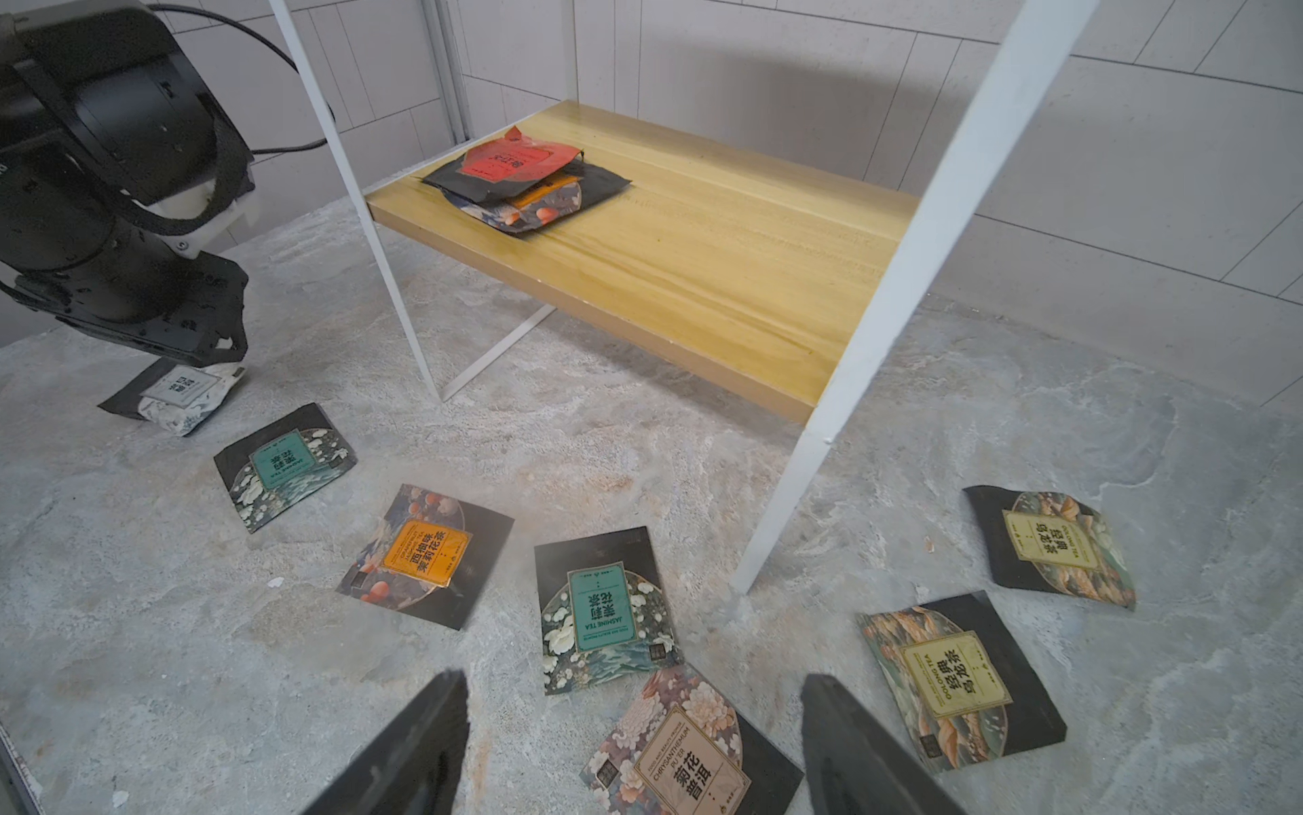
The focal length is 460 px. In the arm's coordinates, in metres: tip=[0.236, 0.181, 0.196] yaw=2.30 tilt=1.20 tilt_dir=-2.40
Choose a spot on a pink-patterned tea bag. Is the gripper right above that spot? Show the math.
Pink-patterned tea bag: at (677, 756)
Spot straight below the gripper: (635, 803)
Error right in the image: about 0.023 m
Error up in the image: about 0.018 m
Image right, in the arm's axes = (cos(yaw), sin(yaw)) = (cos(2.30), sin(2.30)) = (-0.666, 0.746)
Image up, in the arm's axes = (-sin(yaw), cos(yaw)) = (-0.746, -0.666)
Move = error right * image right + error up * image up = 0.023 * (-0.666, 0.746) + 0.018 * (-0.746, -0.666) = (-0.029, 0.005) m
Target = tip + move = (0.236, 0.181) + (-0.029, 0.005) = (0.207, 0.186) m
Distance to move = sqrt((-0.029)^2 + 0.005^2) = 0.029 m
Lined up (within 0.02 m)? 0.029 >= 0.02, so no
